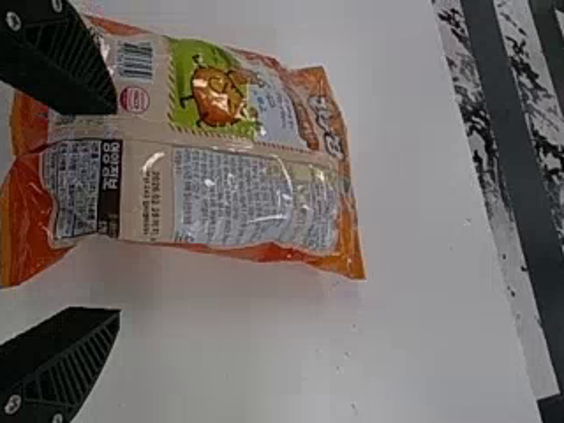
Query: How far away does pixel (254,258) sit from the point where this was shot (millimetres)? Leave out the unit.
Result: 236
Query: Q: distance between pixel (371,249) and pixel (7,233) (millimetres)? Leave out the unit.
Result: 259
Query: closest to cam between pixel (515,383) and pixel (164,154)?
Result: pixel (164,154)
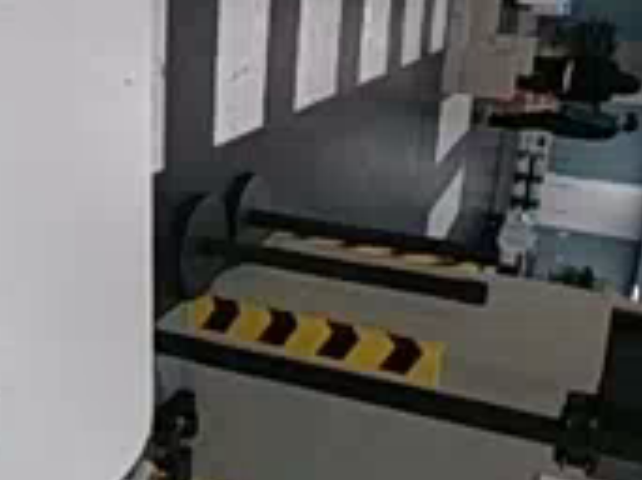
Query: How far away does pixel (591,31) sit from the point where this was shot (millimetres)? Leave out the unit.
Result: 12162
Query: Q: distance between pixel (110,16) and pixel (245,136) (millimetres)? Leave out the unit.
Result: 2269
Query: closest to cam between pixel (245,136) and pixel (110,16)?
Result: pixel (110,16)
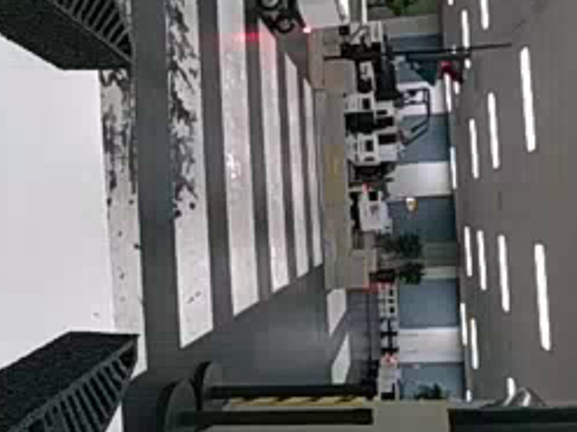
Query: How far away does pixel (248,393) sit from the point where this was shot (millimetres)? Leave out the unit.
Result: 2631
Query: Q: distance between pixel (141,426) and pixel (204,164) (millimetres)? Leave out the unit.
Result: 1370
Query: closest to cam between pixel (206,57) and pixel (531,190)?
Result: pixel (206,57)
